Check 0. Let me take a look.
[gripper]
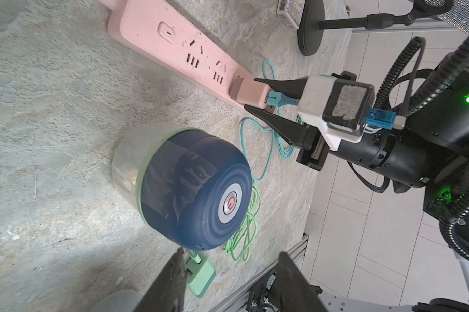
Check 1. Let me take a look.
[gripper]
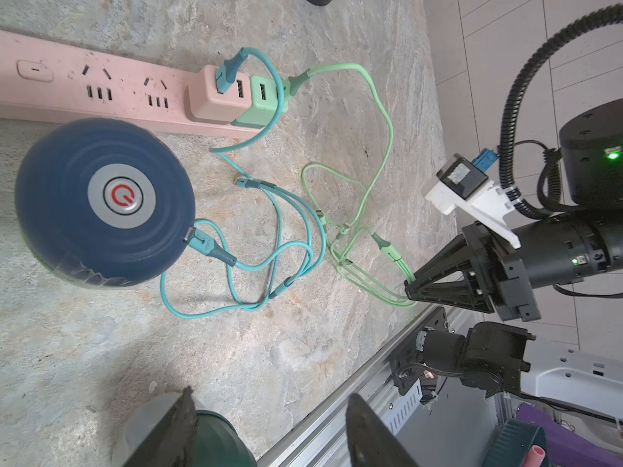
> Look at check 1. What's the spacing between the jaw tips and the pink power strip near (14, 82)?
23.3cm
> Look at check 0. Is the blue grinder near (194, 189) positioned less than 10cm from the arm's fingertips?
Yes
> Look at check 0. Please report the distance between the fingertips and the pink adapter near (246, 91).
20.6cm
